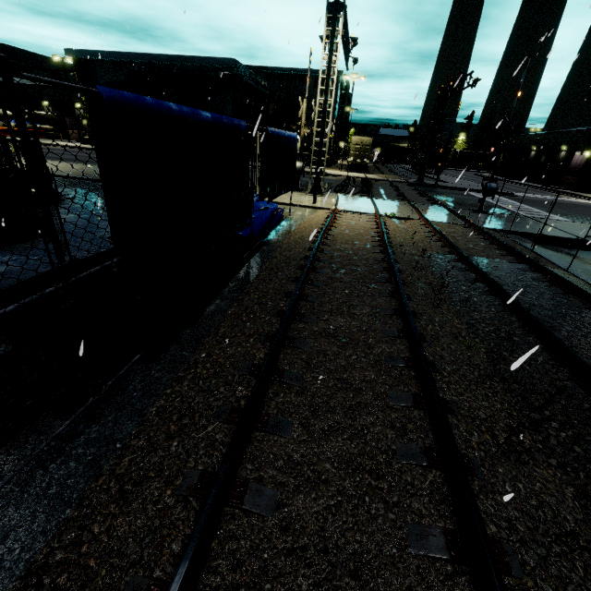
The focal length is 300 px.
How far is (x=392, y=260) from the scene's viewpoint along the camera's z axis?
7691mm

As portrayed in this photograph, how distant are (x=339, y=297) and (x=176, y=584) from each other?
485 cm

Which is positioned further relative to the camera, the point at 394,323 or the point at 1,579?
the point at 394,323

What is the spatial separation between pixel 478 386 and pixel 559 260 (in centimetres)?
958

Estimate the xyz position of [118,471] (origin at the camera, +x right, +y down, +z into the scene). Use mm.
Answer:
(-1635, 1627, 2732)

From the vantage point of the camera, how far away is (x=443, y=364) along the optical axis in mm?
4371

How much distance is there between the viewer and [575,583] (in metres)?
2.24

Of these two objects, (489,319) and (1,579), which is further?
(489,319)

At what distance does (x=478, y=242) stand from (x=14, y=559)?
43.7ft

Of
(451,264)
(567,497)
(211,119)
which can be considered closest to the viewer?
(567,497)

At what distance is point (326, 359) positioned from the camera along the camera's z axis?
14.0 ft

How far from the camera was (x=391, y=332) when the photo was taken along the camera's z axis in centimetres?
498

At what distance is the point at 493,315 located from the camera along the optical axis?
19.7ft

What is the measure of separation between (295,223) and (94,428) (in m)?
10.2

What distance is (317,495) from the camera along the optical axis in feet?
8.55

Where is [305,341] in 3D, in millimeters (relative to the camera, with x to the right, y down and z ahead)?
(150, 709, 4582)

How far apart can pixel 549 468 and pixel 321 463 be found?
247 centimetres

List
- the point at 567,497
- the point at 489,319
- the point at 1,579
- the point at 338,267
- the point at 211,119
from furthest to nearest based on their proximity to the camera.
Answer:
1. the point at 338,267
2. the point at 489,319
3. the point at 211,119
4. the point at 567,497
5. the point at 1,579

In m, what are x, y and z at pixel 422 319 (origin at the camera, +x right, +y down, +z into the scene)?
(2.37, 0.44, 5.51)

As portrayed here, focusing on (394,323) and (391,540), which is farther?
(394,323)

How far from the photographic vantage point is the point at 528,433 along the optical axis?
3.53 metres

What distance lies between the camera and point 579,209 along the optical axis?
2570 centimetres

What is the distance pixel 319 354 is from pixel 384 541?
2.32m
